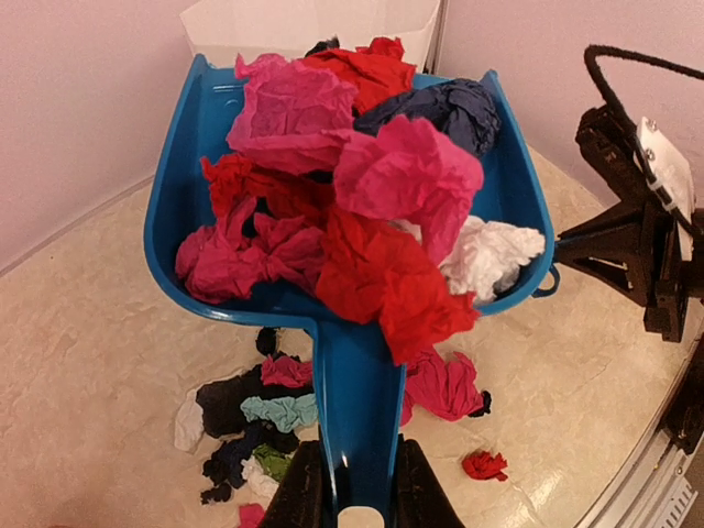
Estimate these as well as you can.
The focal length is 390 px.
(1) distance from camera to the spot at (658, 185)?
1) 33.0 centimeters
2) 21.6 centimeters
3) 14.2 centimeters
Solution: 3) 14.2 centimeters
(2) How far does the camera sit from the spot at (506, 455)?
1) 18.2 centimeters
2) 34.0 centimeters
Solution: 2) 34.0 centimeters
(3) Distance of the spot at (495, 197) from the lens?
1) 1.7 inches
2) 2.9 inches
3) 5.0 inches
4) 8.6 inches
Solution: 3) 5.0 inches
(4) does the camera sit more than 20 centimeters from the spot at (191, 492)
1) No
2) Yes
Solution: 2) Yes
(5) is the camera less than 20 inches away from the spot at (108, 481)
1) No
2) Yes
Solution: 2) Yes
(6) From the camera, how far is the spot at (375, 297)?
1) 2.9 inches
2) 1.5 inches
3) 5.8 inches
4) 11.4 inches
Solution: 1) 2.9 inches
